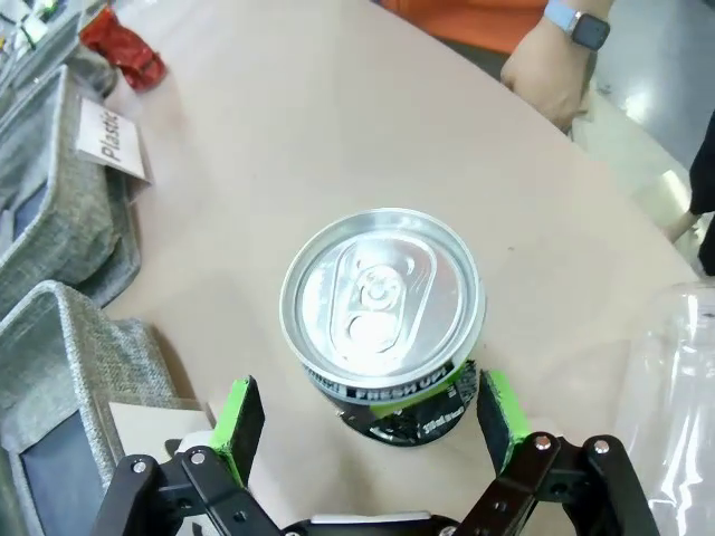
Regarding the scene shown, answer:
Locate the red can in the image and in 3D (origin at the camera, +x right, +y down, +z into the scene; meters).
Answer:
(124, 50), at (-0.272, -0.262, 0.364)

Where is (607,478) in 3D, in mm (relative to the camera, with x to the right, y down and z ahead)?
(58, 47, 74)

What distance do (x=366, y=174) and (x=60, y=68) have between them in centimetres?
38.7

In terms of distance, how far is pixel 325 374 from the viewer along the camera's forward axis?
10.0 centimetres

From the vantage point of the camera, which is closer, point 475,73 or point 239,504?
point 239,504

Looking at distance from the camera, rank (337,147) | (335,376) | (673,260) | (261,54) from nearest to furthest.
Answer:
(335,376) < (673,260) < (337,147) < (261,54)

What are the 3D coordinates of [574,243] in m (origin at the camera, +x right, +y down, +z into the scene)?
(0.134, -0.020, 0.228)

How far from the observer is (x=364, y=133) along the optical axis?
301 millimetres

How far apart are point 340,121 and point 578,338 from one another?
0.239 meters

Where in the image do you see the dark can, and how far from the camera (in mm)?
(380, 314), 106 mm

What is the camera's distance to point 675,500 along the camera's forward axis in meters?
0.151

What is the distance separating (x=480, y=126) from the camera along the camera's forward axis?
28.0cm

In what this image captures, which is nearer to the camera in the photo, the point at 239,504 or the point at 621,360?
the point at 239,504

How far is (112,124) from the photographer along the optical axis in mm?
342

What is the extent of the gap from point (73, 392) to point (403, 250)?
284 millimetres

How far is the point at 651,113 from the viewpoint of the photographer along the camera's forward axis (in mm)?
1189

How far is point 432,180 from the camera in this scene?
27.0 centimetres

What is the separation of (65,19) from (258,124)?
59.6 centimetres

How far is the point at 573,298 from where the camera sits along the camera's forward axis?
0.215 meters
